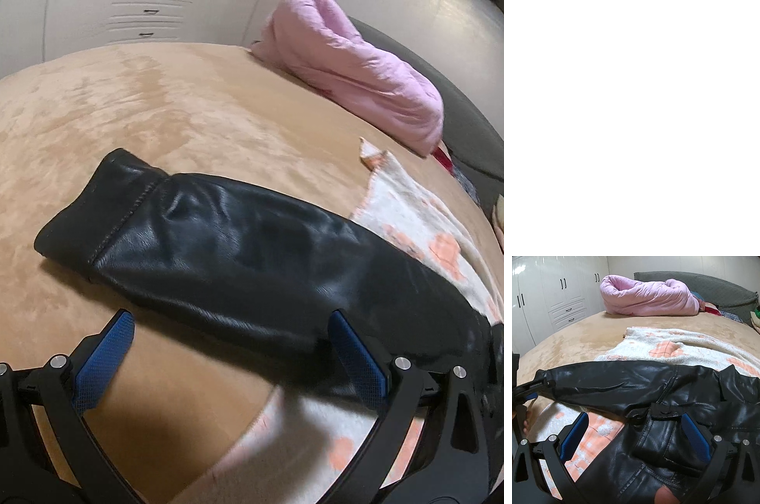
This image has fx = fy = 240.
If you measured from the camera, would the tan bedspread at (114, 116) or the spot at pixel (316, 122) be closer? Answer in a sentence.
It looks like the tan bedspread at (114, 116) is nearer.

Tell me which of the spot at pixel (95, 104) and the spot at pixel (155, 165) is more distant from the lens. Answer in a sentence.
The spot at pixel (95, 104) is the farther one.

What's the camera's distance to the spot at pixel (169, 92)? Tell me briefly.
Somewhere near 0.300 m.

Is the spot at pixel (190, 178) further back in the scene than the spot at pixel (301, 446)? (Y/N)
Y

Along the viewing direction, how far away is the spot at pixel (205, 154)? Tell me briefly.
Depth: 0.220 m.

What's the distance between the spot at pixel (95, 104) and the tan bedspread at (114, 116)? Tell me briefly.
Roughly 0.060 m in a straight line.

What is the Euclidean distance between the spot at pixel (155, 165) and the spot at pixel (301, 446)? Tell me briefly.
0.232 m or so.

